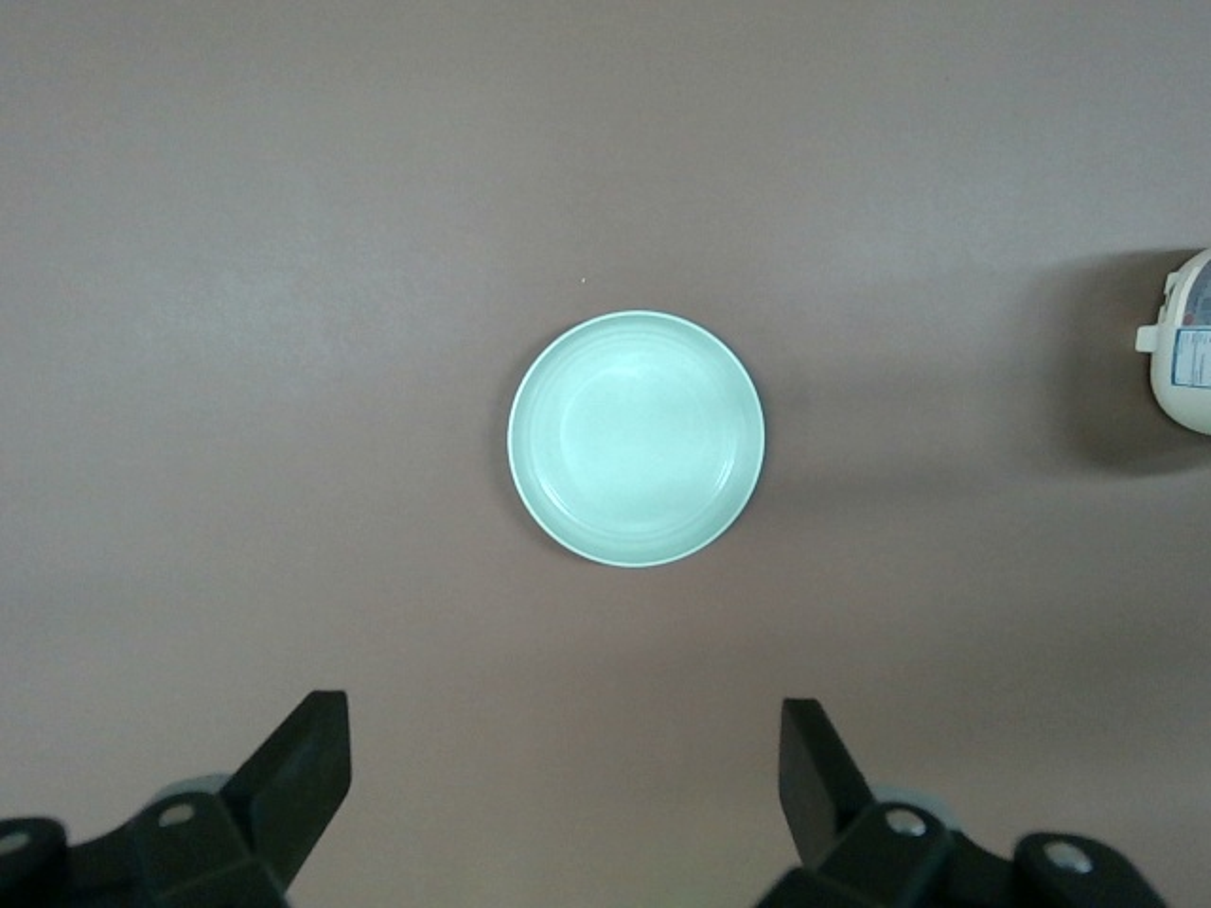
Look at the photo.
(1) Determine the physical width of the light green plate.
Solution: 182 millimeters
